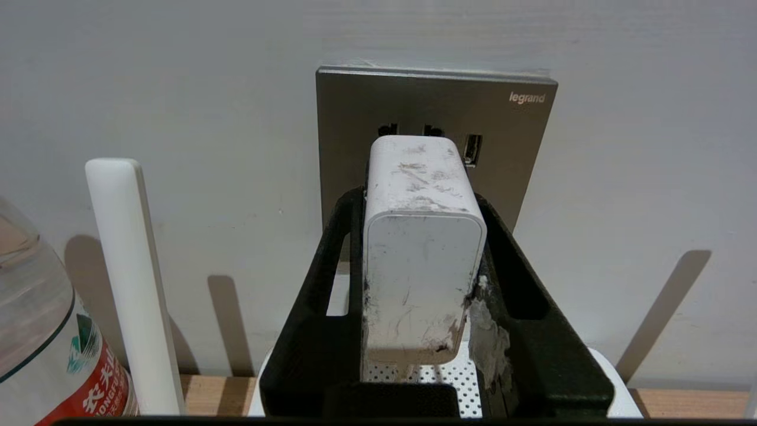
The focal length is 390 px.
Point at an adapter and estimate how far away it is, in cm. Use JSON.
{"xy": [423, 249], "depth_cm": 9.8}
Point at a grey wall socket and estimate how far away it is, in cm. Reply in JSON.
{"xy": [414, 100], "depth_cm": 14.0}
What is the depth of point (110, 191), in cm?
10.8
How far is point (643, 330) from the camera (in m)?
0.223
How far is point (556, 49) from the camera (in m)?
0.139
